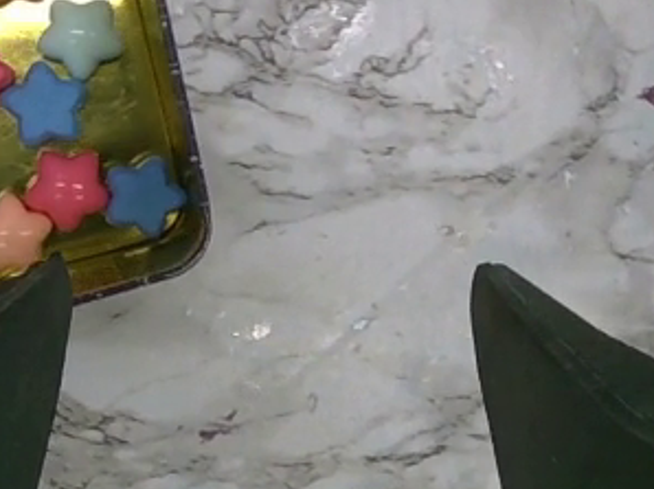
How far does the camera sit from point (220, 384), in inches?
Around 11.3 in
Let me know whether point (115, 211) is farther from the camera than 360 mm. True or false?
False
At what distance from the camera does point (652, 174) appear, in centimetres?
Around 32.5 cm
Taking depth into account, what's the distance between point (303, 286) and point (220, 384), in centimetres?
Around 4.2 cm
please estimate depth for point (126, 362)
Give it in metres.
Around 0.275 m
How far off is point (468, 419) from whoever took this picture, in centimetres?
Around 31.8 cm
